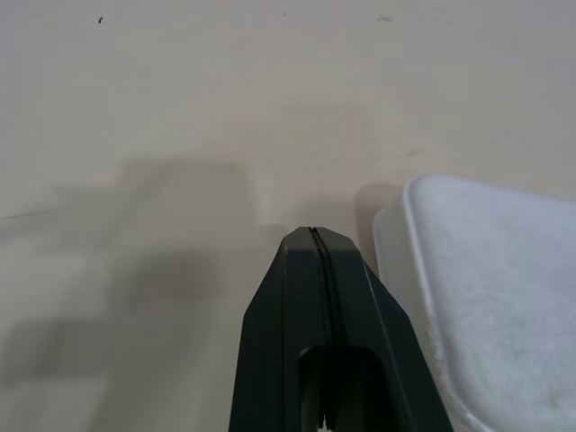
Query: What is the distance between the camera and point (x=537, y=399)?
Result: approx. 8.1 cm
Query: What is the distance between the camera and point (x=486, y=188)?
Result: approx. 11.8 cm
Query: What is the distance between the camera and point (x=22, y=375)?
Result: approx. 9.4 cm
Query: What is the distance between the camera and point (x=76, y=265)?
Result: approx. 11.1 cm
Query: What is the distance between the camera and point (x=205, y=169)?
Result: approx. 13.6 cm
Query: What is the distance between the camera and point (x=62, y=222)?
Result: approx. 11.7 cm
